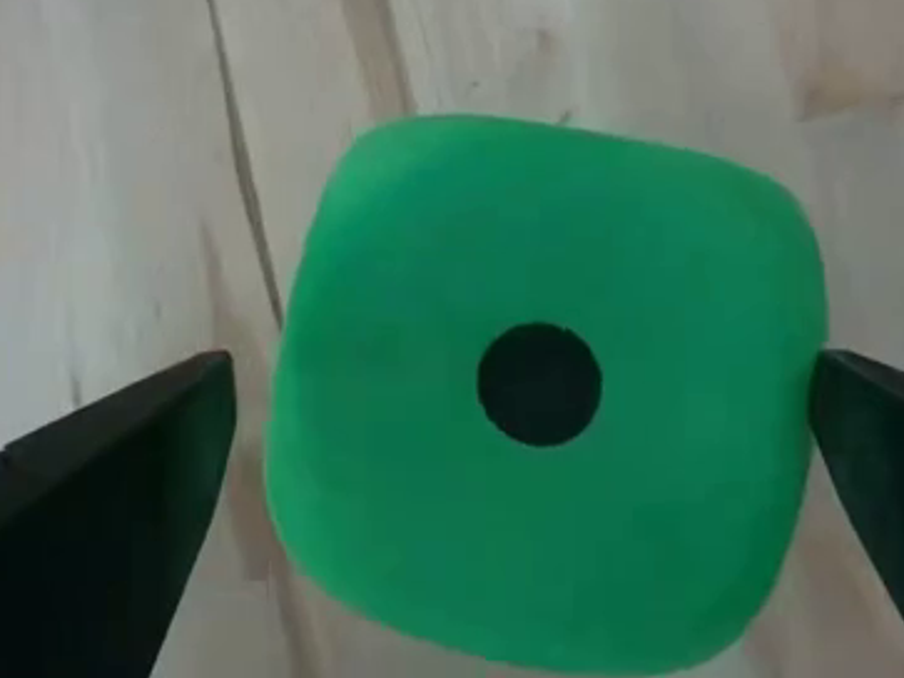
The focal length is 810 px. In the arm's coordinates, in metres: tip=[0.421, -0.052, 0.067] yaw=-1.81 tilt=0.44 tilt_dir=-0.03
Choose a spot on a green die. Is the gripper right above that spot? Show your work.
Green die: pixel (559, 317)
Spot straight below the gripper: (527, 379)
Offset right in the picture ≈ 0.005 m
Offset up in the picture ≈ 0.009 m
Picture right, in the arm's axes = (cos(yaw), sin(yaw)) = (cos(-1.81), sin(-1.81)) = (-0.237, -0.972)
Picture up, in the arm's axes = (-sin(yaw), cos(yaw)) = (0.972, -0.237)
Move = offset right * picture right + offset up * picture up = 0.005 * (-0.237, -0.972) + 0.009 * (0.972, -0.237) = (0.008, -0.007) m
Target = tip + move = (0.421, -0.052) + (0.008, -0.007) = (0.429, -0.059) m
Distance to move = sqrt(0.008^2 + (-0.007)^2) = 0.011 m
Lined up (within 0.02 m)? 0.011 < 0.02, so yes
